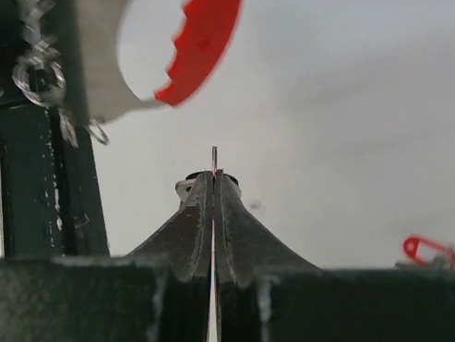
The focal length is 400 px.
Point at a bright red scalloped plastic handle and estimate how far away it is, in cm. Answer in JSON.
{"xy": [212, 7], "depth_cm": 16.1}
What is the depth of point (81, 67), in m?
0.164
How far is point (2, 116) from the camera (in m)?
0.393
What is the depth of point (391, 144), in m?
0.406
